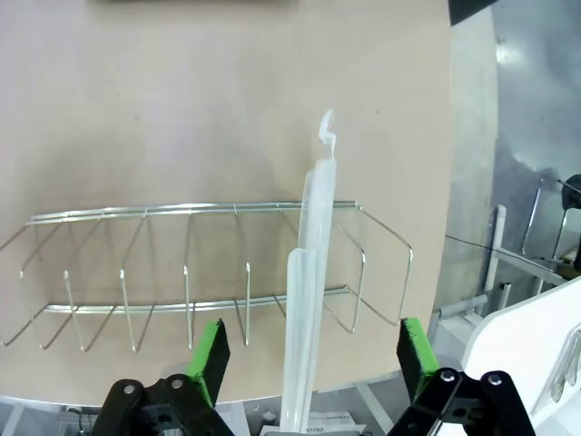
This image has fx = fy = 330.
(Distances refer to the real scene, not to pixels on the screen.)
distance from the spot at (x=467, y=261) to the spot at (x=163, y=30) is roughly 1.74m
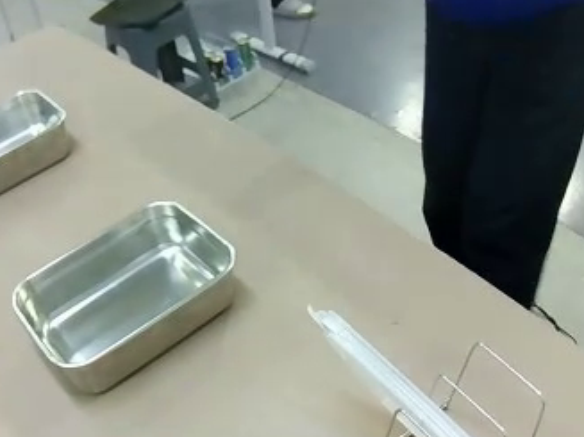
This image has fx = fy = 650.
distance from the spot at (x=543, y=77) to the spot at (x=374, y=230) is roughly 0.36m
